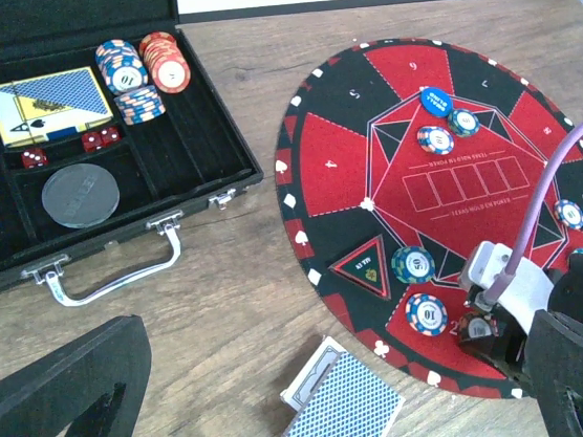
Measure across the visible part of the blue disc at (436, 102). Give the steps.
Physical size ≈ 4.7 cm
Edge pixels: (421, 92), (450, 111)
Size in the image = √((450 - 421)² + (111 - 92)²) = 35 px
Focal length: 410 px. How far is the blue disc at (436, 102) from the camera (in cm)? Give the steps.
Depth = focal length · physical size / size in the image = 410 · 4.7 / 35 = 55.1 cm
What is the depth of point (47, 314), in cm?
33.0
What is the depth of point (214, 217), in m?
0.407
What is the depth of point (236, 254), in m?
0.397
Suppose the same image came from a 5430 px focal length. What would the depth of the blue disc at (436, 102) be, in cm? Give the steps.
Depth = focal length · physical size / size in the image = 5430 · 4.7 / 35 = 729.2 cm
